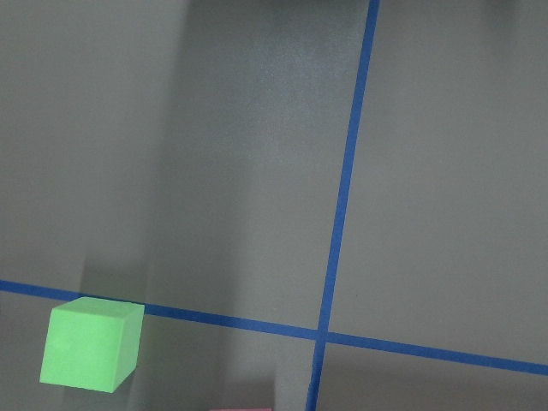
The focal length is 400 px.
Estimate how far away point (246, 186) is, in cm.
39.4
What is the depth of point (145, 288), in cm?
38.7
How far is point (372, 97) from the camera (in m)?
0.400
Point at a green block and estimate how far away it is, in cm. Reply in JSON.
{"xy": [94, 333], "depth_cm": 32.4}
